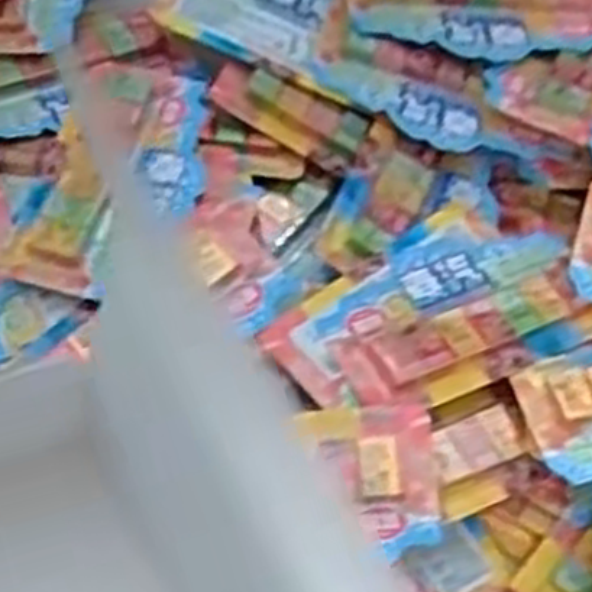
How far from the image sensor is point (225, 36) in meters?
0.606

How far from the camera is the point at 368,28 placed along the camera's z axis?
62.5cm

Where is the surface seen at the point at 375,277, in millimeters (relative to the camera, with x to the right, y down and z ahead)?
(38, -9, 556)

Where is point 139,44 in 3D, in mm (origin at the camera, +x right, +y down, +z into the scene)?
(-86, -137, 621)

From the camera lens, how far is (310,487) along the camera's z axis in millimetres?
492

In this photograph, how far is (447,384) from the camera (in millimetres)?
524

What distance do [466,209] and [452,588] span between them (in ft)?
0.651

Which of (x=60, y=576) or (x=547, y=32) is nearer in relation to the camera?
(x=60, y=576)

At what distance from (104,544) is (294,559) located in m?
0.082

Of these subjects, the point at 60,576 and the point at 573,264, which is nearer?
the point at 60,576

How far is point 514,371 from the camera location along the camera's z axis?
53.9 cm

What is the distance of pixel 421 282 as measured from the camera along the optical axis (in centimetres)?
56.0

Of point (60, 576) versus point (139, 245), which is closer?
point (60, 576)

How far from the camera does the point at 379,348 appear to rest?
52.7 centimetres

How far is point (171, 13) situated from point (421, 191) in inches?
6.41

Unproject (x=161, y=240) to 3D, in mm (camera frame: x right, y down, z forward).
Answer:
(-63, -26, 531)

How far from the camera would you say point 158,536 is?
48.6 centimetres

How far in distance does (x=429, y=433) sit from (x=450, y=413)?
2.8 centimetres

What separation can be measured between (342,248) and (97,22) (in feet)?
0.606

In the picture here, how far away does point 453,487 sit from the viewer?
0.506 m

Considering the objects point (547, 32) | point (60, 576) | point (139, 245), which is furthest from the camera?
point (547, 32)

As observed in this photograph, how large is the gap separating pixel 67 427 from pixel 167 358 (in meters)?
0.054

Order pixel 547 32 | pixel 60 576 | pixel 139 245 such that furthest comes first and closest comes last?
pixel 547 32, pixel 139 245, pixel 60 576
